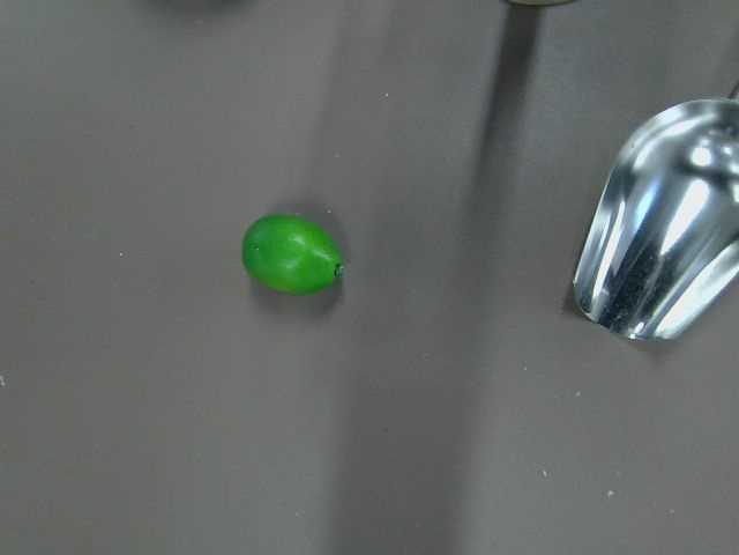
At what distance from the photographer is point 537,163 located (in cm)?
37.2

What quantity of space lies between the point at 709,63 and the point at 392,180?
22.8cm

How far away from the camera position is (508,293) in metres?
0.366

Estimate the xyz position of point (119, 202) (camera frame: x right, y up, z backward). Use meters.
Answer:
(-0.202, 0.058, -0.429)

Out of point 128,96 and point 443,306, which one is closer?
point 443,306

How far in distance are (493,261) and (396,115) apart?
130 millimetres

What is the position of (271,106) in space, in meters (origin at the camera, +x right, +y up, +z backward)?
(-0.077, 0.131, -0.414)

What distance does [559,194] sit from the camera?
36.8 cm

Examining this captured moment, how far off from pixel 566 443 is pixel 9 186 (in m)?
0.481

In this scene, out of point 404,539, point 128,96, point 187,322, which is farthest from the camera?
point 128,96

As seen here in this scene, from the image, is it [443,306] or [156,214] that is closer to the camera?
[443,306]

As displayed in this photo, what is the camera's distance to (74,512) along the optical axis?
40.8cm

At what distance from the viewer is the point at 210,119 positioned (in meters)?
0.422

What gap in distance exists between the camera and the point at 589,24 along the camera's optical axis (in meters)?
0.376

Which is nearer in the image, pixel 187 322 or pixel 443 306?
pixel 443 306

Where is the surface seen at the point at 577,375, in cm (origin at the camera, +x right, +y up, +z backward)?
(13.7, -6.6, -35.2)

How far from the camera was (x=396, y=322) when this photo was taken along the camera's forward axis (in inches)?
14.89

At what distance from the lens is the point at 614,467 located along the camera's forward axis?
343mm

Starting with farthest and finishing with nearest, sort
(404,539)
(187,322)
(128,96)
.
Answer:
(128,96)
(187,322)
(404,539)

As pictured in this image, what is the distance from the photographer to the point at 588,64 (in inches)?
14.68

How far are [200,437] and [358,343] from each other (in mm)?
138

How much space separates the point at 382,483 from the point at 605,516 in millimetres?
145

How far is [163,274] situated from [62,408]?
133 millimetres
